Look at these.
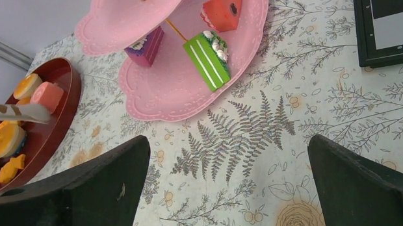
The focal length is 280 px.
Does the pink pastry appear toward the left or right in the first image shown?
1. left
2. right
1. left
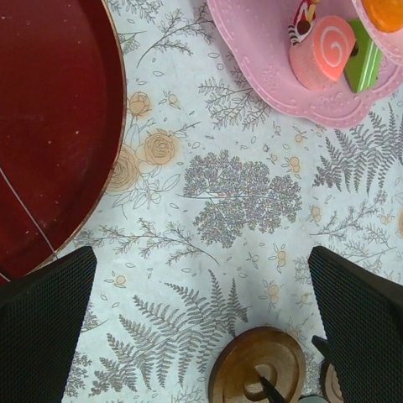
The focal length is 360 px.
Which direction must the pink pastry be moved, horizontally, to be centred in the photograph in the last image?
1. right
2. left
2. left
